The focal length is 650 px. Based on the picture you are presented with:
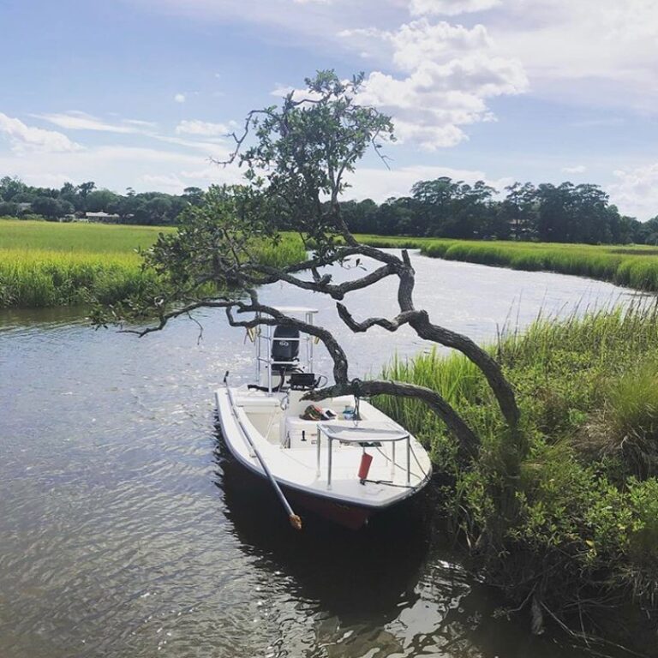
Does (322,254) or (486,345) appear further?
(486,345)

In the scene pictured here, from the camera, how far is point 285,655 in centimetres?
572

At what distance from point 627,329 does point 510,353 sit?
1.96 m

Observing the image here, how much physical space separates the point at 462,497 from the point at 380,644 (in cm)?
237

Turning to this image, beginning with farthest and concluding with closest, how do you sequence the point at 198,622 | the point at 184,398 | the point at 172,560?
1. the point at 184,398
2. the point at 172,560
3. the point at 198,622

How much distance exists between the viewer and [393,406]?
10.5 meters

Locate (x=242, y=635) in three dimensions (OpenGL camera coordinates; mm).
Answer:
(-793, -2822, -6000)

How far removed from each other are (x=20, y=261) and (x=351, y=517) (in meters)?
22.6

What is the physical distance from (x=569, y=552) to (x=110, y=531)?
17.2 feet

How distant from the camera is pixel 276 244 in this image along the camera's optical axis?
8062mm

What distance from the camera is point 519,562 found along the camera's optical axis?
639 cm

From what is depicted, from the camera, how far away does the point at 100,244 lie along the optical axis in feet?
130

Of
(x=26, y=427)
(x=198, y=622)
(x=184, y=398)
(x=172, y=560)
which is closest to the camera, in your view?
(x=198, y=622)

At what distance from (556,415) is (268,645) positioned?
14.2 ft

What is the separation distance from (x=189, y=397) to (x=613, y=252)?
5346 cm

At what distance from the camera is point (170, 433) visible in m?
11.6

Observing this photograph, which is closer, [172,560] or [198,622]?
[198,622]

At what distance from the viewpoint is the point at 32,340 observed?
18.9 m

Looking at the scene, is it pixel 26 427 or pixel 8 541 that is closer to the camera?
pixel 8 541

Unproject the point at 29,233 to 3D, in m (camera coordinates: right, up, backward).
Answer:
(-21.41, 6.83, -46.56)

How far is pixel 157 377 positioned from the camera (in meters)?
15.5

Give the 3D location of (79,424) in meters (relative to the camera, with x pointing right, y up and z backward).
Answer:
(-4.58, -1.75, -11.93)

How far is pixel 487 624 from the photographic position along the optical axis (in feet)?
20.1
